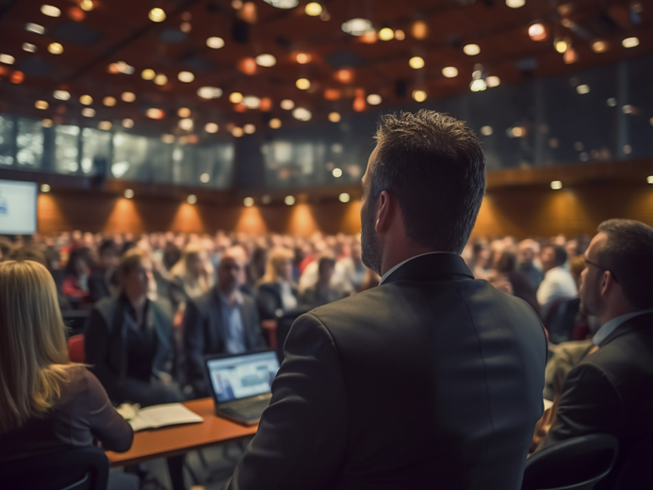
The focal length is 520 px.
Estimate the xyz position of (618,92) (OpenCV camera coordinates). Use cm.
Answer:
(659, -344, 1210)

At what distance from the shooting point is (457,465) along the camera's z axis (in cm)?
91

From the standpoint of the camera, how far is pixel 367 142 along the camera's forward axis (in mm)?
16652

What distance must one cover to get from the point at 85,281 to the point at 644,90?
39.3 feet

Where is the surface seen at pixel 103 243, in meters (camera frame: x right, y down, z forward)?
(-2.94, -0.02, 6.75)

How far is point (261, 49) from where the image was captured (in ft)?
36.3

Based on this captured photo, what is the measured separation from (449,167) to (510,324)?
0.33 m

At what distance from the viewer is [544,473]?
1.56 meters

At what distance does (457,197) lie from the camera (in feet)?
3.37

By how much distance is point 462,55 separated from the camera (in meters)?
11.4

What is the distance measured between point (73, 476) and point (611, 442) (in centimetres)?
162

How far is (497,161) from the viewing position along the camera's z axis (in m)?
14.0

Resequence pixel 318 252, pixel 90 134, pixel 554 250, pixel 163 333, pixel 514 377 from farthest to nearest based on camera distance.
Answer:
1. pixel 90 134
2. pixel 318 252
3. pixel 554 250
4. pixel 163 333
5. pixel 514 377

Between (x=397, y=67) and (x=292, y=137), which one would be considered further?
(x=292, y=137)

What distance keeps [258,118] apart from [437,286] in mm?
17320

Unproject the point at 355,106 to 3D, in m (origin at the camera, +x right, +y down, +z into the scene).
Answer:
(0.89, -4.27, 16.07)

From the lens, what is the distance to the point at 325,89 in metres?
14.2

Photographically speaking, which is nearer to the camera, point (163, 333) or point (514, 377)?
point (514, 377)

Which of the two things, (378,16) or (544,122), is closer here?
(378,16)

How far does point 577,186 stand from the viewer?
13676mm

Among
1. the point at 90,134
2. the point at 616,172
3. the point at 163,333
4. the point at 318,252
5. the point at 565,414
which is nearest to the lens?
the point at 565,414

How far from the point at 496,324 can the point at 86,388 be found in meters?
1.41

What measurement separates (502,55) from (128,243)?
876 cm
